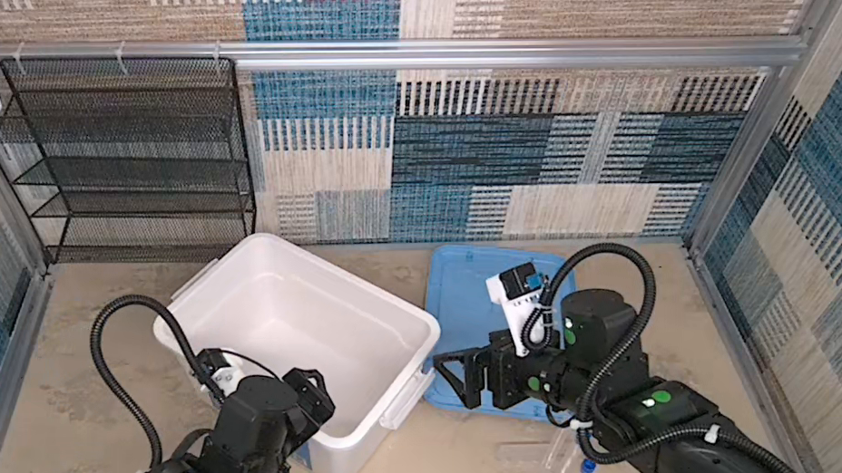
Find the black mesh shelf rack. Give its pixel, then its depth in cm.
(84, 143), 110.6 cm
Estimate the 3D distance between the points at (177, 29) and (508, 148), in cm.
55.1
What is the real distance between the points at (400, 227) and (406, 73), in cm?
30.6
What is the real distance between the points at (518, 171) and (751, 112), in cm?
36.2
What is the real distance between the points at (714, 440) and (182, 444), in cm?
45.6
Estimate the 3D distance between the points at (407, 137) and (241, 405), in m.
0.658
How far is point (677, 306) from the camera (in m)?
1.159
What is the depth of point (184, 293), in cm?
95.4
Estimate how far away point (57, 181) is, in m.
1.122
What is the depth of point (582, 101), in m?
1.077
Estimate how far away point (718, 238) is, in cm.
123.7
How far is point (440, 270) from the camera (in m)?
1.201
